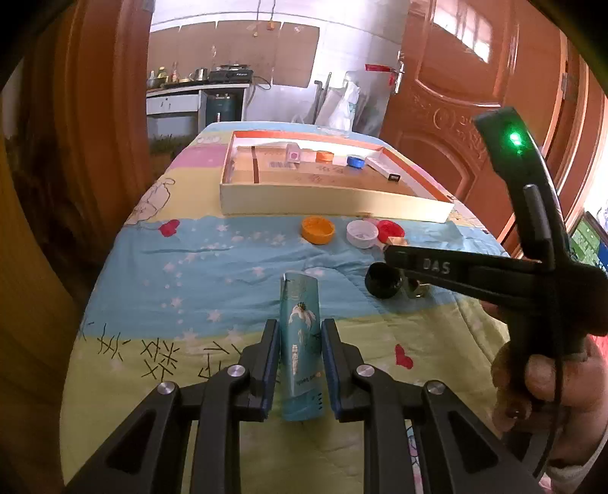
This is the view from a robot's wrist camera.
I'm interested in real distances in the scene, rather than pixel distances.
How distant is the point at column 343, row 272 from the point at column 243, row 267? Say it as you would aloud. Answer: eight centimetres
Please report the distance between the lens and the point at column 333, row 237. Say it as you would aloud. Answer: twenty-two centimetres
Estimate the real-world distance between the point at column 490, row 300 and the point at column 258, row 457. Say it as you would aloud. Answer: thirteen centimetres
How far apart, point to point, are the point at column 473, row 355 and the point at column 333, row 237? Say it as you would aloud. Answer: seventeen centimetres
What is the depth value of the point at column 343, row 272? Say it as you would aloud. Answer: nineteen centimetres
